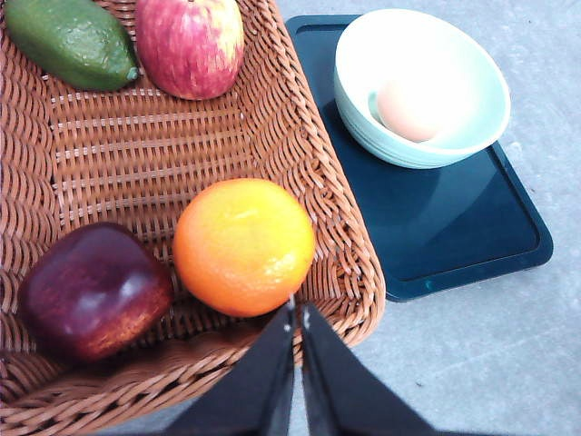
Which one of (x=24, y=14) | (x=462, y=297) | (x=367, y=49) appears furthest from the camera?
(x=367, y=49)

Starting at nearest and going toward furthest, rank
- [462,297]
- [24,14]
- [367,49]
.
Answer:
[24,14] < [462,297] < [367,49]

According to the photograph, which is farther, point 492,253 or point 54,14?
point 492,253

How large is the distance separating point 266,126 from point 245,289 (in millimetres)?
132

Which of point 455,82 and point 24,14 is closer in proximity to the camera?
point 24,14

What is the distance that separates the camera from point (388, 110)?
1.180 ft

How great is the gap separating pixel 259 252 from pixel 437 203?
18.4cm

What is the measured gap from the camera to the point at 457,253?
12.34 inches

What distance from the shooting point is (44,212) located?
0.242m

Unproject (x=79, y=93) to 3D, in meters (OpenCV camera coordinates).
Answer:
(-0.156, -0.087, 0.290)

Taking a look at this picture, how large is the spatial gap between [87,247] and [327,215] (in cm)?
12.6

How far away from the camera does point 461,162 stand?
1.175 feet

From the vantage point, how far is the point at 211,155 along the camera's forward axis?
0.958 feet

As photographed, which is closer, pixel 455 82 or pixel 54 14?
pixel 54 14

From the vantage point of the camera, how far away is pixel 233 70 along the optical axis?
283 millimetres

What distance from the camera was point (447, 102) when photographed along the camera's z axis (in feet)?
1.171

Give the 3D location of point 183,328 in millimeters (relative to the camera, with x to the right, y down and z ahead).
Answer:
(-68, 64, 237)

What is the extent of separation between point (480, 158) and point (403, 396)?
216mm

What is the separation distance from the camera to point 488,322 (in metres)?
0.298

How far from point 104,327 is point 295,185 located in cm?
13.6

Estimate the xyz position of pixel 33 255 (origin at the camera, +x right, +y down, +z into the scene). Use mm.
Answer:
(-144, 20, 221)

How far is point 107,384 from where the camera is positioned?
0.177 m
